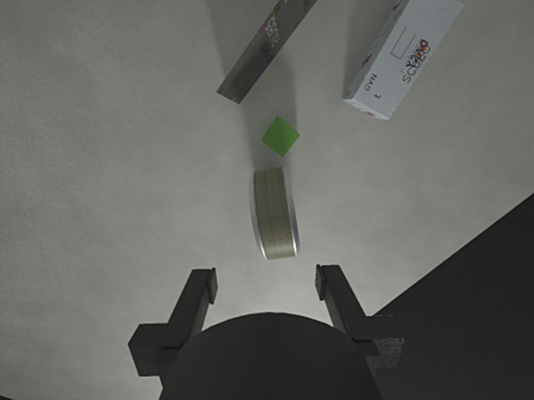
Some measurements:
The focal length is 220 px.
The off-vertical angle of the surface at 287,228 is 81°.
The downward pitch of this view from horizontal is 66°.
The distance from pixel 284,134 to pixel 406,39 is 0.11 m.
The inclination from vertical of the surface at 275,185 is 32°.
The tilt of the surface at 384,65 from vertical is 90°.
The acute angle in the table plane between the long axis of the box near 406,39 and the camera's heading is 22°.
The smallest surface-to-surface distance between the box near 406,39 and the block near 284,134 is 0.05 m.
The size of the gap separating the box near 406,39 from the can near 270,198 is 0.08 m.
